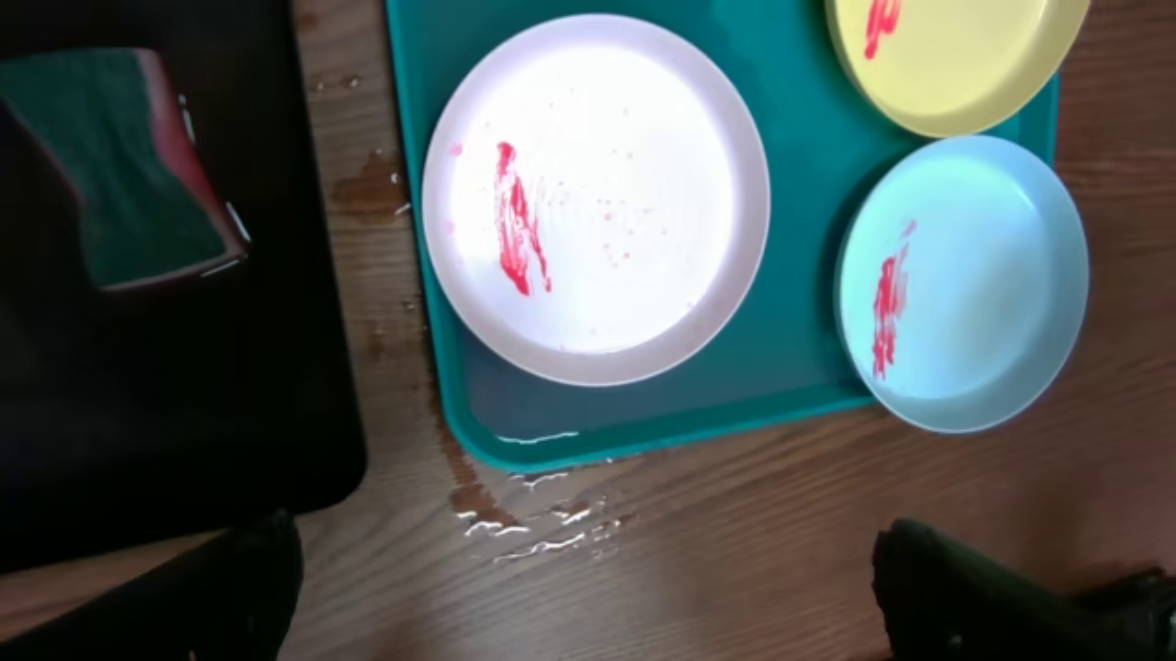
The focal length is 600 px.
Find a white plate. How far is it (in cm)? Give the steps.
Position in the image: (596, 199)
Endpoints: (421, 201), (768, 201)
Apparent size = 768 - 421 = 347 px
True size ≈ 18.5 cm
Distance = focal length × true size / apparent size = 600 × 18.5 / 347 = 32.0 cm
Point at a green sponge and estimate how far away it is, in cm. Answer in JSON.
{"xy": [127, 184], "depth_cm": 23.9}
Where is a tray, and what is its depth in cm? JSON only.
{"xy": [476, 414], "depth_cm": 32.6}
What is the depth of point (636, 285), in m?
0.34
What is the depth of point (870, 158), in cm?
36.9
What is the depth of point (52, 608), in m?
0.28
